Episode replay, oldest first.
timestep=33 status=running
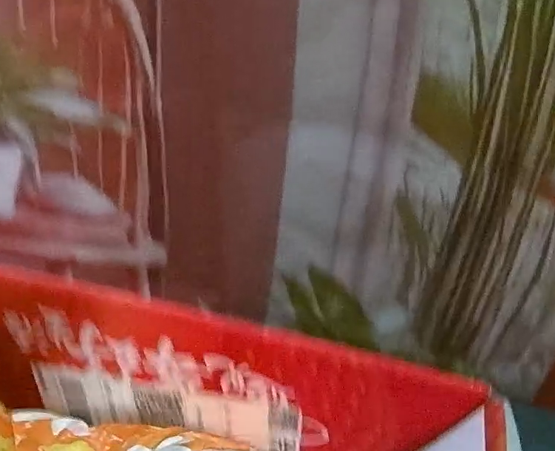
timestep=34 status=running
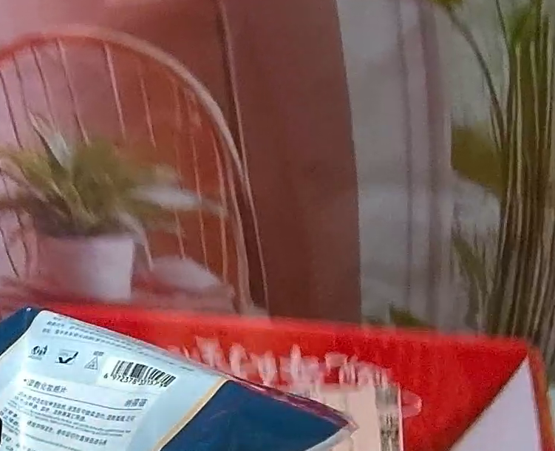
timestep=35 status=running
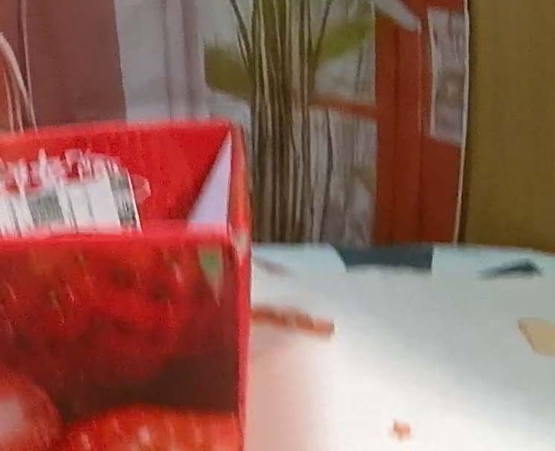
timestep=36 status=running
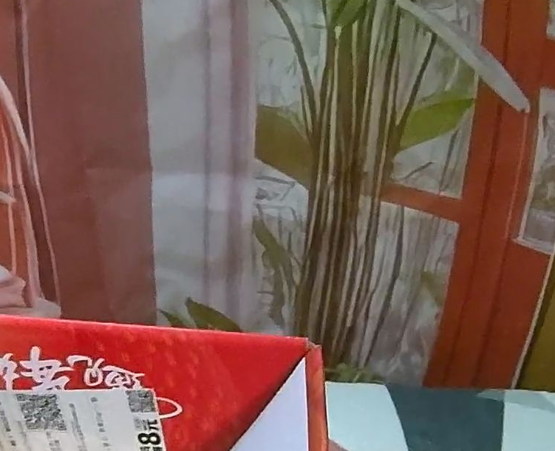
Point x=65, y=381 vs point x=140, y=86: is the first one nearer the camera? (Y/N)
Y
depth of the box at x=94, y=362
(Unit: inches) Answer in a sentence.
The estimated depth of the box at x=94, y=362 from the camera is 9.8 inches.
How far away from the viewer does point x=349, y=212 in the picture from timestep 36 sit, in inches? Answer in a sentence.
Point x=349, y=212 in the picture from timestep 36 has a depth from the camera of 20.0 inches.
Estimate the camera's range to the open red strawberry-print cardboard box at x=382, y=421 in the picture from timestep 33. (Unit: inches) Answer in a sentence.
Relative to the camera, the open red strawberry-print cardboard box at x=382, y=421 in the picture from timestep 33 sits at a depth of 8.4 inches.
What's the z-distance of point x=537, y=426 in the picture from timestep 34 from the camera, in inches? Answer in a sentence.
Looking through the camera, point x=537, y=426 in the picture from timestep 34 is about 8.8 inches away.
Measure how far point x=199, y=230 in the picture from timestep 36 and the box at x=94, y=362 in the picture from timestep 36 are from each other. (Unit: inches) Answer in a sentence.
distance from point x=199, y=230 in the picture from timestep 36 to the box at x=94, y=362 in the picture from timestep 36 is roughly 11.0 inches
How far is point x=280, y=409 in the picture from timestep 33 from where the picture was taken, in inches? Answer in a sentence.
The z-distance from the camera to point x=280, y=409 in the picture from timestep 33 is 8.7 inches.
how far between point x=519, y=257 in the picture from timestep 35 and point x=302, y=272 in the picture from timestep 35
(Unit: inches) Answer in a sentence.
Measured point to point, point x=519, y=257 in the picture from timestep 35 and point x=302, y=272 in the picture from timestep 35 are 9.8 inches apart.
